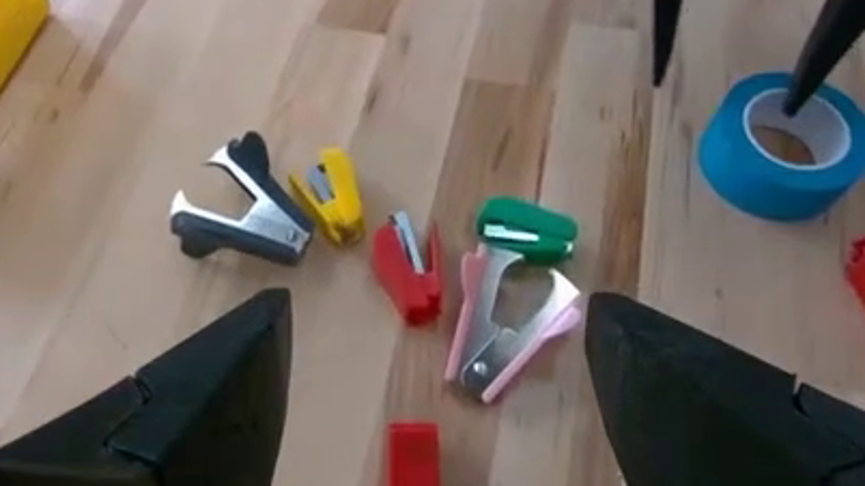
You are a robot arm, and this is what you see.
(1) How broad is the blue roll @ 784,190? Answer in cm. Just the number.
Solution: 5.7
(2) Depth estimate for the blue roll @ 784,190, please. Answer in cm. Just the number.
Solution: 27.6
